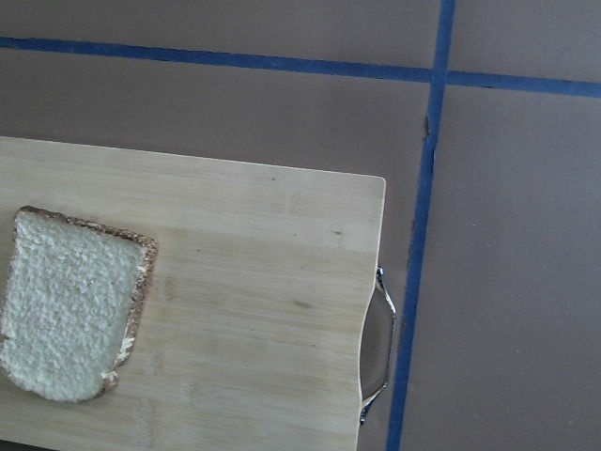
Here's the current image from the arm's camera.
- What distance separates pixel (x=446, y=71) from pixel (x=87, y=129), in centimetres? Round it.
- 28 cm.
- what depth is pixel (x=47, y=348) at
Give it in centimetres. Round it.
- 33 cm.
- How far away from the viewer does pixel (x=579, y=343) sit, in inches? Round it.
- 12 in.
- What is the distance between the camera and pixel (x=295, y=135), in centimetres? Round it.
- 33 cm.
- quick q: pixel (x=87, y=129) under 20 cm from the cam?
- No.
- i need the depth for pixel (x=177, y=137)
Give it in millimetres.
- 344 mm.
